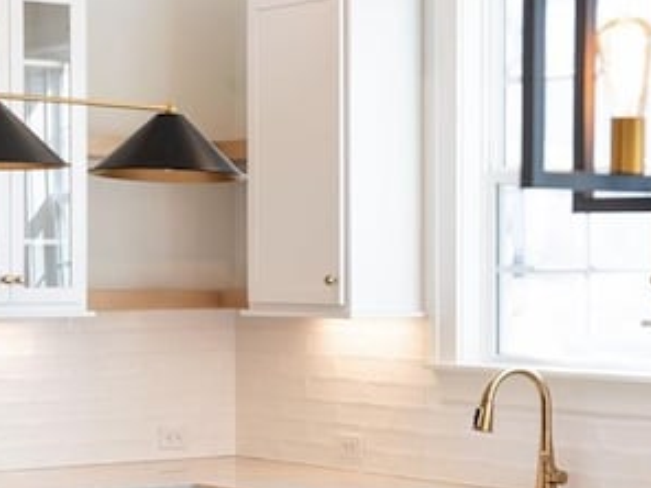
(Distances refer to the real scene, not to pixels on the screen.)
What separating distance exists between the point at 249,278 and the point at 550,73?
1245mm

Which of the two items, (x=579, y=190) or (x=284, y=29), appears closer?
(x=579, y=190)

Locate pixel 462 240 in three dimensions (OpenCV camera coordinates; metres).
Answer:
(0.44, -0.01, 6.31)

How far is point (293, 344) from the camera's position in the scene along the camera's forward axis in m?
6.96

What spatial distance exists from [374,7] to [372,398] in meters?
1.31

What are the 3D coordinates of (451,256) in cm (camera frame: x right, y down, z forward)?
(40, 4, 633)

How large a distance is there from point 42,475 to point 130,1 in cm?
172

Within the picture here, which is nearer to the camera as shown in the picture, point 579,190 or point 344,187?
point 579,190

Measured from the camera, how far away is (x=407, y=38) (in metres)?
6.38

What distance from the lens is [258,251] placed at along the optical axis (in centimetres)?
656

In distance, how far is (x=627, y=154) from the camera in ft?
7.43

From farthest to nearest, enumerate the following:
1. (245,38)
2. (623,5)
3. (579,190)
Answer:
(245,38)
(623,5)
(579,190)

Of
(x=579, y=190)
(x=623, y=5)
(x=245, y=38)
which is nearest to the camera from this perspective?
(x=579, y=190)

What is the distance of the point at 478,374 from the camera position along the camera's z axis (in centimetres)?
621

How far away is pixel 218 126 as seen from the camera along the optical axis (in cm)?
716

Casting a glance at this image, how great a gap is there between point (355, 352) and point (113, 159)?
98.2 inches

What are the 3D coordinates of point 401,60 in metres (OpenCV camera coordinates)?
(0.24, -0.59, 6.35)

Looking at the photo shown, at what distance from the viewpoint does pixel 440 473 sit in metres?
6.34

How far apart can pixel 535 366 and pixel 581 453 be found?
1.18ft

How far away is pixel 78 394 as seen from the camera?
22.2ft

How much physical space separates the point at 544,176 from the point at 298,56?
419 cm

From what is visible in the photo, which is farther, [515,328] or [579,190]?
[515,328]

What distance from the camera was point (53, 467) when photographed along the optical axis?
6682 millimetres
